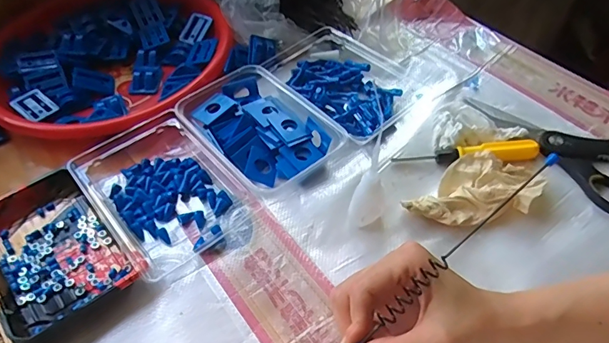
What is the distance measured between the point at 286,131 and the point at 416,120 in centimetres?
14.9

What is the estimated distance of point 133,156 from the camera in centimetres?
49.1

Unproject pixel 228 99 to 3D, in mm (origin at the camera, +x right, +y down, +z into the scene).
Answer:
(-83, -79, 490)

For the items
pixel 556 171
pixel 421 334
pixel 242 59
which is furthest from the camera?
pixel 242 59

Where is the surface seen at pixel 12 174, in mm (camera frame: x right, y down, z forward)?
(-316, 3, 485)

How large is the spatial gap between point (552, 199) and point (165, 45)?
48.7 cm

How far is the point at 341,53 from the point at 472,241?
0.931ft

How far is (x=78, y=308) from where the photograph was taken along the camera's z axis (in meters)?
0.373

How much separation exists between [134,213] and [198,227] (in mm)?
64

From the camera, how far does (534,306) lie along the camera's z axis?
306mm

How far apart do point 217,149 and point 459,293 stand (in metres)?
0.265

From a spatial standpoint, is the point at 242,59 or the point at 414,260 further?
the point at 242,59

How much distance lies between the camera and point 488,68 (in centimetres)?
55.3

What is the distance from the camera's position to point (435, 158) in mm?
456

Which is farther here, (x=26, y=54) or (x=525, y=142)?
(x=26, y=54)

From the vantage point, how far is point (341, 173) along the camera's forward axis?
46.1 cm

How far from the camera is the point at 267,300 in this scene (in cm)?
37.1

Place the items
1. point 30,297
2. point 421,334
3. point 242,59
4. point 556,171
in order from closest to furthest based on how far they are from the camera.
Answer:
point 421,334 < point 30,297 < point 556,171 < point 242,59

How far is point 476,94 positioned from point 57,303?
18.83 inches

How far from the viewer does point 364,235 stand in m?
0.408

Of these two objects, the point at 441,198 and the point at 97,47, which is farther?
the point at 97,47

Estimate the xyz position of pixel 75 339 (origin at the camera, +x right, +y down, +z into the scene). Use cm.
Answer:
(-18.4, 13.6, 36.1)

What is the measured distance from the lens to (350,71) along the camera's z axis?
538mm
